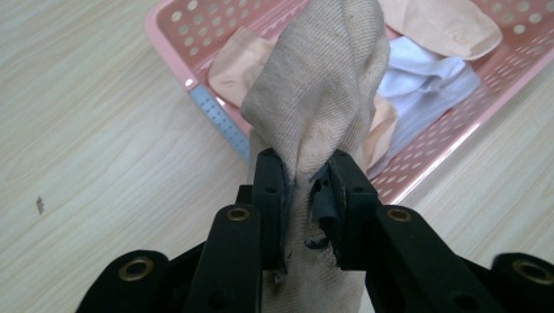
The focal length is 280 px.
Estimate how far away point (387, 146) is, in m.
0.234
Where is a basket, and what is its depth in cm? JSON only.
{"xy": [191, 25], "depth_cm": 23.1}
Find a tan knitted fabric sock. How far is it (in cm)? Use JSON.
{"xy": [306, 108], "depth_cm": 9.6}
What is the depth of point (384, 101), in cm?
24.9
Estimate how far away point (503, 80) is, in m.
0.223
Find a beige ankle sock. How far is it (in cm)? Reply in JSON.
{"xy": [444, 24], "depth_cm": 29.0}
